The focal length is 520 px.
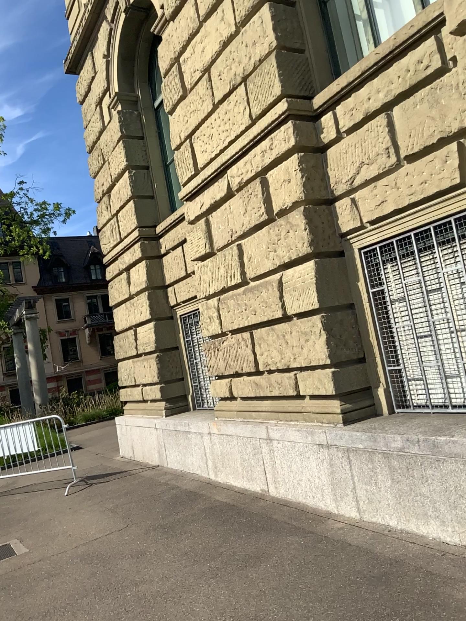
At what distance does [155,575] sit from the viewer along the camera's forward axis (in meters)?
3.80

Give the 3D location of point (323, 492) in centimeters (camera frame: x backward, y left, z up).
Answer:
(-452, -79, -165)

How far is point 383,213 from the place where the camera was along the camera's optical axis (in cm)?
439

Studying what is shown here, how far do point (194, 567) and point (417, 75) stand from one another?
408cm

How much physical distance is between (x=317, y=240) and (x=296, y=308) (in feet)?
2.18

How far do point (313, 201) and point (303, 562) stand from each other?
3.06 meters

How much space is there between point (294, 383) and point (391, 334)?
3.31ft

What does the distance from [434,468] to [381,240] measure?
194 cm

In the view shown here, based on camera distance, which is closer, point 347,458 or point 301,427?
point 347,458

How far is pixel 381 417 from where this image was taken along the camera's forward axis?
15.2 ft

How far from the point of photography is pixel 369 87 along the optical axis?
4.39 meters

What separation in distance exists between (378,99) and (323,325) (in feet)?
6.50

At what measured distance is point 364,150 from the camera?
14.7ft

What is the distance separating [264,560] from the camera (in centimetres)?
377

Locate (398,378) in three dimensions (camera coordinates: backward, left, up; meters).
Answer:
(-4.72, -1.51, -0.68)

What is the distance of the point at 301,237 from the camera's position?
16.1ft

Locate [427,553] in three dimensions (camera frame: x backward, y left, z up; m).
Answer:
(-3.46, -1.31, -1.67)

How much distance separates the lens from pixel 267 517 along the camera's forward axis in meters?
4.57

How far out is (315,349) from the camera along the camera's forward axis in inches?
187
